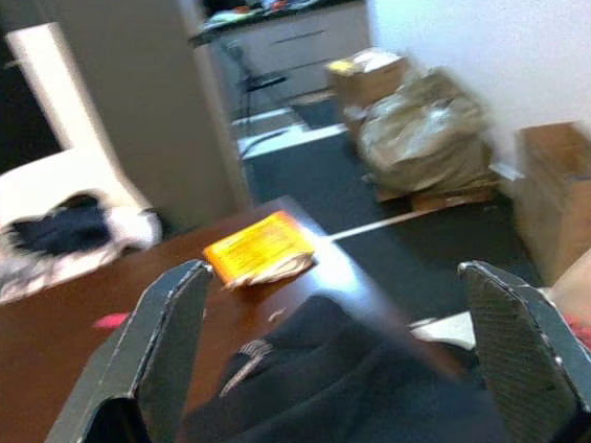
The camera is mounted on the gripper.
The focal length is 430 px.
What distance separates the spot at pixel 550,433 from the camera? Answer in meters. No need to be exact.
0.07 m.
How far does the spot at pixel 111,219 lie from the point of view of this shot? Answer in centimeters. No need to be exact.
96 cm.
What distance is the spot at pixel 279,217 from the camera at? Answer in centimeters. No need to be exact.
65 cm.
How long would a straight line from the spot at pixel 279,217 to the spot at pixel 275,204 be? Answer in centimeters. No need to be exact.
5 cm.
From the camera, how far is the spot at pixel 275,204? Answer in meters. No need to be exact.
0.69 m.
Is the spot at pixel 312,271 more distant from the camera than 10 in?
Yes.
